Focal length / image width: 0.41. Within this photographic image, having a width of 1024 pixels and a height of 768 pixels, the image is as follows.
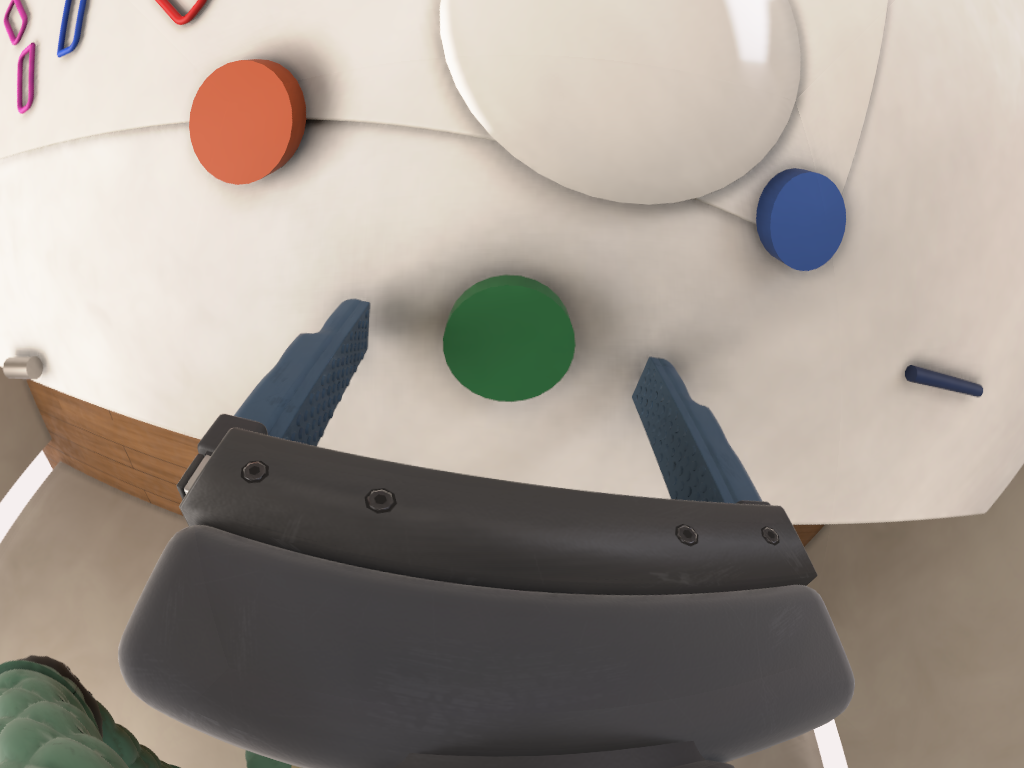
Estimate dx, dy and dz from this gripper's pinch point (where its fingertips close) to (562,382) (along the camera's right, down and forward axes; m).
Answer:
(0.021, 0.011, 0.018)

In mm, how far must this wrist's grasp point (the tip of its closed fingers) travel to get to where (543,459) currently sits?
65

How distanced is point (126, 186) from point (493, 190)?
162 mm

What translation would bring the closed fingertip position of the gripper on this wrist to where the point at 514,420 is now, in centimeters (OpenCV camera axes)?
(0.2, 2.8, 2.8)

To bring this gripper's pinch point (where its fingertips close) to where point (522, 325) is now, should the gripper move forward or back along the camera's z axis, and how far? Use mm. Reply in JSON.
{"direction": "back", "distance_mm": 19}

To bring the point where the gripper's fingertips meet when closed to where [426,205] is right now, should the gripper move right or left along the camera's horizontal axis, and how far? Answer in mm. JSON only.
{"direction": "left", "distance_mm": 28}

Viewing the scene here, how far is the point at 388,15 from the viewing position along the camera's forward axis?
9.0 cm

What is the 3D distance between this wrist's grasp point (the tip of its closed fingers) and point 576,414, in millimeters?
47

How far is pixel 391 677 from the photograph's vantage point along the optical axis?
0.036 meters

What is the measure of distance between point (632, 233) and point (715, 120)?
50 millimetres

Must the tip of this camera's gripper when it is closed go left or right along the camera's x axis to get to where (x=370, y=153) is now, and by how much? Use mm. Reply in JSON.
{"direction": "left", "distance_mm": 46}

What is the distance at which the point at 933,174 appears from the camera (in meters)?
0.107

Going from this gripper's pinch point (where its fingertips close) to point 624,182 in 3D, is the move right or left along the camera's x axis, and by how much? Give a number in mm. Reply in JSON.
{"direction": "right", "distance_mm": 36}

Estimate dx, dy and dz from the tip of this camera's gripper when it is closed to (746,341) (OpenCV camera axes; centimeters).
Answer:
(10.1, -0.6, 0.7)

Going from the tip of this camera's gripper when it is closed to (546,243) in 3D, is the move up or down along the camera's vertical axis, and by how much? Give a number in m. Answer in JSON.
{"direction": "up", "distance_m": 0.036}

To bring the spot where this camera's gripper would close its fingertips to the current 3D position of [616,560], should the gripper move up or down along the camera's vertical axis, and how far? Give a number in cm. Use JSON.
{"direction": "down", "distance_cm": 3.8}

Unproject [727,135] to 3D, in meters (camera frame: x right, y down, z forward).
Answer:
(0.069, -0.079, 0.105)

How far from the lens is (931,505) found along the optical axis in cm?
25.6

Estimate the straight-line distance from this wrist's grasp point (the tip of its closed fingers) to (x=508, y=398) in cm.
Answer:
1.7

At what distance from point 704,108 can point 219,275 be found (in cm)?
18.8
